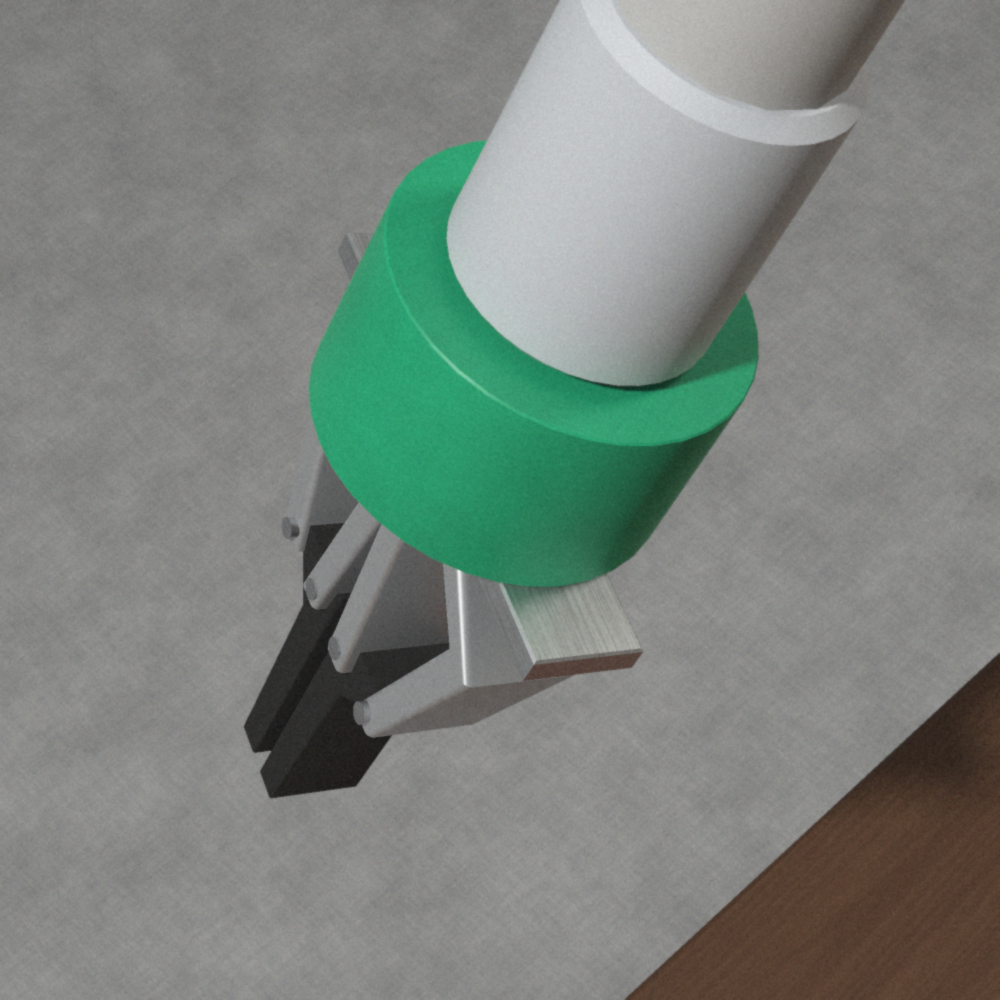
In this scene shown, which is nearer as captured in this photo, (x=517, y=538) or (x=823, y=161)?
(x=823, y=161)

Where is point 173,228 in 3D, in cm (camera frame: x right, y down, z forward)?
(-26.3, -21.9, 204.8)

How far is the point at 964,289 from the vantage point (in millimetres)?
1928

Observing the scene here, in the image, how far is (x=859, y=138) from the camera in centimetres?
203.1

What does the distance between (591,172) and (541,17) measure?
1797 mm

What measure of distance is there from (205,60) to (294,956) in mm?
847

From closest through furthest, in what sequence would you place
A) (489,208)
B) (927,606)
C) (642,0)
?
(642,0) → (489,208) → (927,606)

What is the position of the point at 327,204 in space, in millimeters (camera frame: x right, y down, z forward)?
(-139, -238, 2047)

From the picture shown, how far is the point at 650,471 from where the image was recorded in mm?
424

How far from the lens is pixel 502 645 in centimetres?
45.6

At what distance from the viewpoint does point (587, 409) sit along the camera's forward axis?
1.365 feet

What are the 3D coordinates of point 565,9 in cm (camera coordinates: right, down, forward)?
(1.0, -7.5, 38.8)

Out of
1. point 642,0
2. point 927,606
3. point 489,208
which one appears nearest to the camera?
point 642,0

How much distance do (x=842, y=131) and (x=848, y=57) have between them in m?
0.01

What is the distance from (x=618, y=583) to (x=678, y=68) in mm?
1432

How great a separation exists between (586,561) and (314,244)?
5.260 feet

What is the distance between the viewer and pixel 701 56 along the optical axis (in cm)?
37.3

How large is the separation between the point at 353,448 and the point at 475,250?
44 millimetres

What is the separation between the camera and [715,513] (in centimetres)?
182.9

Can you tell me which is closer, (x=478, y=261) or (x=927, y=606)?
(x=478, y=261)

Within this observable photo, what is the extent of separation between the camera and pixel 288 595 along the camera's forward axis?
5.984 ft

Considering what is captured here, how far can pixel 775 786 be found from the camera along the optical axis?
1.69 m

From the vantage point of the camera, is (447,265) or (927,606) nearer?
(447,265)
